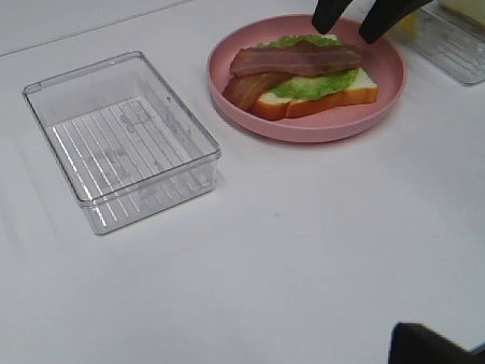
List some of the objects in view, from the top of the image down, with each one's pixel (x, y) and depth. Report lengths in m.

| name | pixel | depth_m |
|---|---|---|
| bacon strip | [305, 58] | 0.562 |
| pink plate | [383, 63] | 0.582 |
| green lettuce leaf | [297, 87] | 0.549 |
| bacon strip | [243, 92] | 0.553 |
| bread slice | [270, 107] | 0.545 |
| clear plastic basket | [128, 150] | 0.543 |

